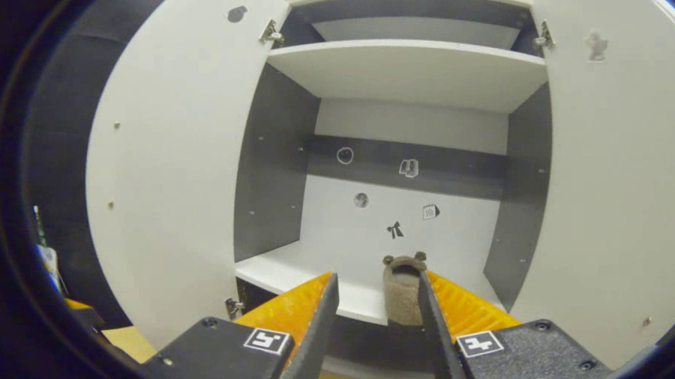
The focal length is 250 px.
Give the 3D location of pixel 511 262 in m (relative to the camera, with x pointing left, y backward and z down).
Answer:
(-0.290, -0.313, 0.150)

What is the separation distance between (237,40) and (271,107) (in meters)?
0.18

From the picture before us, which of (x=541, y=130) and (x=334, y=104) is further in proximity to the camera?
(x=334, y=104)

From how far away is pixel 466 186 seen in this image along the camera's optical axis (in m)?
0.48

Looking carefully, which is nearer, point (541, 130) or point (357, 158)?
point (541, 130)

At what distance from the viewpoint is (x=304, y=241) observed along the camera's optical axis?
0.65 meters

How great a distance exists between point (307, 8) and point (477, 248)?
729mm

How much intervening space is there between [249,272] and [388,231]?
33.4 cm

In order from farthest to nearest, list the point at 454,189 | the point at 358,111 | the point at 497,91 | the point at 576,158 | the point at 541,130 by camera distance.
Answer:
the point at 358,111 > the point at 454,189 > the point at 497,91 > the point at 541,130 > the point at 576,158

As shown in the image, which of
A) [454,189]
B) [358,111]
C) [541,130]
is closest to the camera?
[541,130]

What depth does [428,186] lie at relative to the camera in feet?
1.69

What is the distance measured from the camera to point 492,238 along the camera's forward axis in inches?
18.07

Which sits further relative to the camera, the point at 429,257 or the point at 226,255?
the point at 429,257

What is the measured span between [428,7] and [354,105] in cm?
33.6

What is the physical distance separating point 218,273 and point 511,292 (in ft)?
1.61

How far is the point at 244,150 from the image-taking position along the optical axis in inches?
15.89

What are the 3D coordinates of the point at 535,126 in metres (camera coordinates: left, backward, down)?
(-0.320, -0.281, -0.118)

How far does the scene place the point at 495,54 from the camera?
0.23 metres

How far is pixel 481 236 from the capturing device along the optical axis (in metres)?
0.47

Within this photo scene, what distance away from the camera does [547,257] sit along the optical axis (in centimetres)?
18.5

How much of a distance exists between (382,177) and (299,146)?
21.9 cm

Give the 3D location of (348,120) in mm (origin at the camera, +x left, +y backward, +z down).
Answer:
(-24, -588, -200)

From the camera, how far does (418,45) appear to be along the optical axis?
0.27 meters
